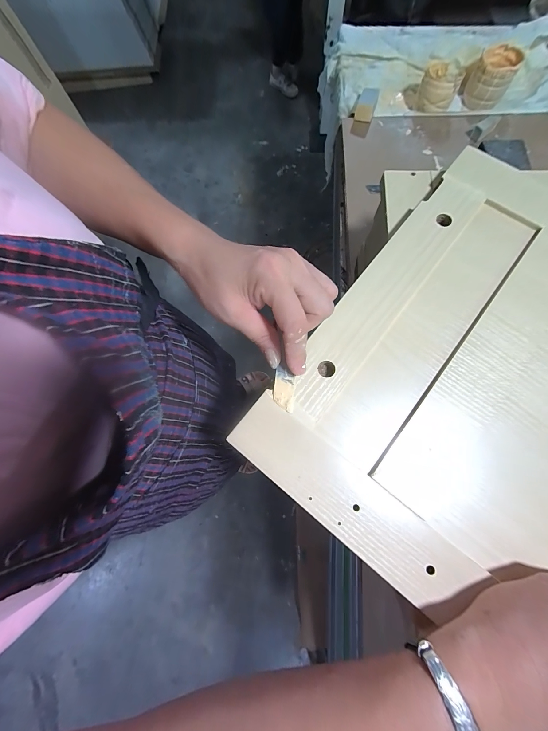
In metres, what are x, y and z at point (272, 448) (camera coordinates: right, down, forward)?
(-0.001, 0.067, 0.220)

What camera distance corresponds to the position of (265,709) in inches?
5.81

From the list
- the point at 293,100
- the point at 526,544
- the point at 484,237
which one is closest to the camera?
the point at 526,544

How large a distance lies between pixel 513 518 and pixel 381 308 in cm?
19.1

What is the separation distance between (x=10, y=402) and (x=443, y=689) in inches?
10.69

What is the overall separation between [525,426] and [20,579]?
346 mm

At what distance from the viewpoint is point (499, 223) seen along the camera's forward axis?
0.268m

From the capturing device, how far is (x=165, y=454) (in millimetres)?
286

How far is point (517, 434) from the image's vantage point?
22.0cm

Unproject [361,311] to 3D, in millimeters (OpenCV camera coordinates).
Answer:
(78, -49, 245)

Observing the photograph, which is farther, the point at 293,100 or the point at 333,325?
the point at 293,100

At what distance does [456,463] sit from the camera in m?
0.214

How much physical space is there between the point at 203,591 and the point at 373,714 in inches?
51.54

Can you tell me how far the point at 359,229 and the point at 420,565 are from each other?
1.528 ft

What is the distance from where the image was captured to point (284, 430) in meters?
0.224

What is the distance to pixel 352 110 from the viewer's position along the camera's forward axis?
0.529 meters

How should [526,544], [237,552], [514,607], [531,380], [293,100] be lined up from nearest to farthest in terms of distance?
1. [514,607]
2. [526,544]
3. [531,380]
4. [237,552]
5. [293,100]

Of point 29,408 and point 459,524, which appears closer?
point 29,408

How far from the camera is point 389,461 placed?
0.701ft

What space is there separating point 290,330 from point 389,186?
0.232 meters

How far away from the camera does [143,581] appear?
4.011 feet

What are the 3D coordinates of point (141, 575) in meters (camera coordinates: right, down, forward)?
(-0.589, 0.932, 1.213)

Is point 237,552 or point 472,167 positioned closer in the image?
point 472,167
